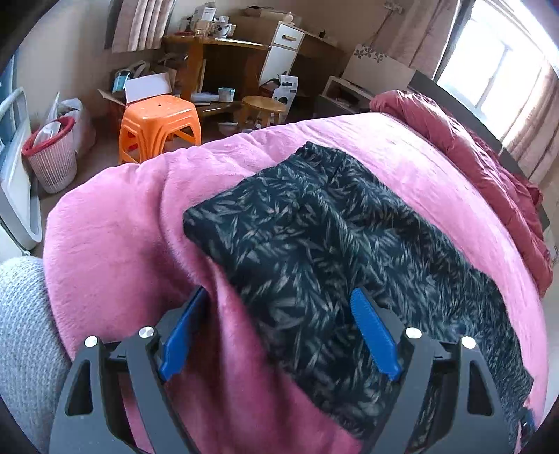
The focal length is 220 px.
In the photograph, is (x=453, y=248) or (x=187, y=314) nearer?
(x=187, y=314)

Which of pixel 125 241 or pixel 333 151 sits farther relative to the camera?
pixel 333 151

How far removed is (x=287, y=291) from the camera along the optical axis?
0.305ft

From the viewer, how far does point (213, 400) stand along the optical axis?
72mm

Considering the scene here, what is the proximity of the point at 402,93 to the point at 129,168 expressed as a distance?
1232 millimetres

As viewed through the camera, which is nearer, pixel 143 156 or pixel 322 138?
pixel 322 138

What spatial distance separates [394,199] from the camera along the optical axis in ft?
0.580

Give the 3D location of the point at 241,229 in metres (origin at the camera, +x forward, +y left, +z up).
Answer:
(0.104, 0.018, 0.003)

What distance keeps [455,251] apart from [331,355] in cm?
18.9

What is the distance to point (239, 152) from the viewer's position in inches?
7.91

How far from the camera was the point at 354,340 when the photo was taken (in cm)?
9.7

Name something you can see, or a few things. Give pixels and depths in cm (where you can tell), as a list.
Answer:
- pink blanket (122, 226): 9.1 cm
- laundry basket (53, 157)
- orange stool (159, 122): 53.1 cm
- cluttered desk (216, 45)

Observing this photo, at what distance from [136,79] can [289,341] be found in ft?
3.283

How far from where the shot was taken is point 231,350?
0.083 m

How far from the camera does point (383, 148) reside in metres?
0.356

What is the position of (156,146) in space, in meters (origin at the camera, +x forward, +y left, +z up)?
(0.561, 0.385, 0.279)

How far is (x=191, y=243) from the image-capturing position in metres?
0.109

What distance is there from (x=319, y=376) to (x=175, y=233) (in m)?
0.104
